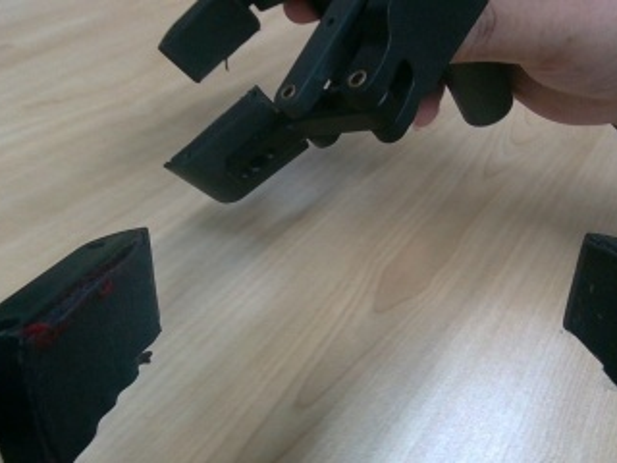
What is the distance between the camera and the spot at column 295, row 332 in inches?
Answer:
Maybe 8 inches.
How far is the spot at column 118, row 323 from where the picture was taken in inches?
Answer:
I'd say 3 inches.
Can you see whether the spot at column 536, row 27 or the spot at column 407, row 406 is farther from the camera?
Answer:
Farther: the spot at column 407, row 406
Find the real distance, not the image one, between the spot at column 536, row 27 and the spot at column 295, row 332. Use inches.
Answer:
roughly 6 inches
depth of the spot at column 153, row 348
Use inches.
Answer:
Close to 7 inches.
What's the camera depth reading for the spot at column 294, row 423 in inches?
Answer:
Roughly 7 inches from the viewpoint.
